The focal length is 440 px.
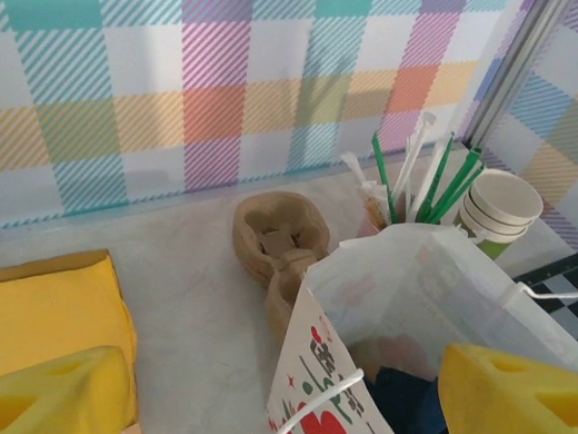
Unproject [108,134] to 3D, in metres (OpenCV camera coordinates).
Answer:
(-0.235, -0.108, 0.559)

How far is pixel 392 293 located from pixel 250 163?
1.286 feet

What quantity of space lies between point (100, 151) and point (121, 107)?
0.073 m

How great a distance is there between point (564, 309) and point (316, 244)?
0.338 meters

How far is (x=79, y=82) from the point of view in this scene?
1.623 feet

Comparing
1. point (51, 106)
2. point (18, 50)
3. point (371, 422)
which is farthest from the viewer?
point (51, 106)

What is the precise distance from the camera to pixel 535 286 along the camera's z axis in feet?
1.942

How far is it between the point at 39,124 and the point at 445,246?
473 millimetres

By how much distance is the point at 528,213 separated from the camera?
1.755ft

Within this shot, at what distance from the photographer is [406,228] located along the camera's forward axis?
306mm

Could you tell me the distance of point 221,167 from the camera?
685 mm

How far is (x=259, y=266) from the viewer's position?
1.654 ft

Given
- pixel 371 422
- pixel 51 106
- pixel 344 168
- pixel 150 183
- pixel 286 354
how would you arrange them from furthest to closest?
pixel 344 168
pixel 150 183
pixel 51 106
pixel 286 354
pixel 371 422

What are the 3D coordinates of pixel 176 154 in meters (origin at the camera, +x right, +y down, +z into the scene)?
(-0.164, -0.091, 0.628)

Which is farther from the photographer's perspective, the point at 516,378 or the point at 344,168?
the point at 344,168

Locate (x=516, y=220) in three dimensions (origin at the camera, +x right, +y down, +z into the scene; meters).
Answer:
(0.275, 0.005, 0.531)

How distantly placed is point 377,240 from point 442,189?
52.7cm

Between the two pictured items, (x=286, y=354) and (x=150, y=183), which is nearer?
(x=286, y=354)

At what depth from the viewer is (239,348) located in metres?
0.510

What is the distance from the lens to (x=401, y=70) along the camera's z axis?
0.703 metres

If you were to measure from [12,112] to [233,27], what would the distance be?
0.277 meters

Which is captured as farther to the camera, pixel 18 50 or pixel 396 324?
pixel 18 50

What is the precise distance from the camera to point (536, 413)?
0.210 feet
